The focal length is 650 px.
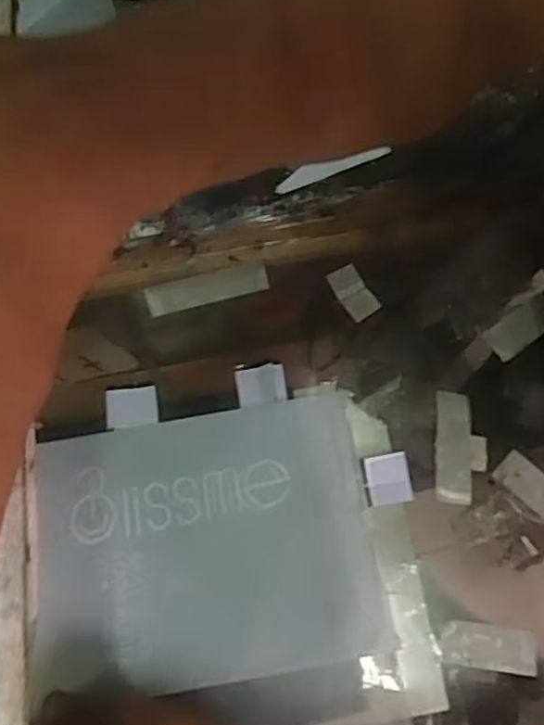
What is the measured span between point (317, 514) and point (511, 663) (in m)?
0.152

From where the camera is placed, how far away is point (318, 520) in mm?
494

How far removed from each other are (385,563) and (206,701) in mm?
144

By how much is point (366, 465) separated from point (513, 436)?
0.113 meters

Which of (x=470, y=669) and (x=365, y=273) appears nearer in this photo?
(x=470, y=669)

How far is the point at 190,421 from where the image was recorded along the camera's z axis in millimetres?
512

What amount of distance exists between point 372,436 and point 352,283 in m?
0.122

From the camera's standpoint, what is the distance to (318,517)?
1.622ft

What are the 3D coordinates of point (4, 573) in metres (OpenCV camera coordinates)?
(-0.052, 0.039, 0.137)

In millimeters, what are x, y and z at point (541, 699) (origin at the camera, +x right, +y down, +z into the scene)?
(172, 206, 473)

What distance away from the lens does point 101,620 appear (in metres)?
0.484

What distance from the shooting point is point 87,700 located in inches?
18.35

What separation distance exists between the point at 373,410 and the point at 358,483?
54 millimetres

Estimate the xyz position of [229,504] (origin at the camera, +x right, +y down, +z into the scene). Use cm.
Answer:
(-3.1, 9.6, 49.9)

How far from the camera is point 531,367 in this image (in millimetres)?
518

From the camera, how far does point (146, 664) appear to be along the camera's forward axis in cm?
47.7

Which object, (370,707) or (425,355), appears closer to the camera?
(370,707)

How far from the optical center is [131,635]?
1.582 ft

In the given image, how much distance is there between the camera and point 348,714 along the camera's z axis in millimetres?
471

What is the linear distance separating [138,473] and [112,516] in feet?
0.111
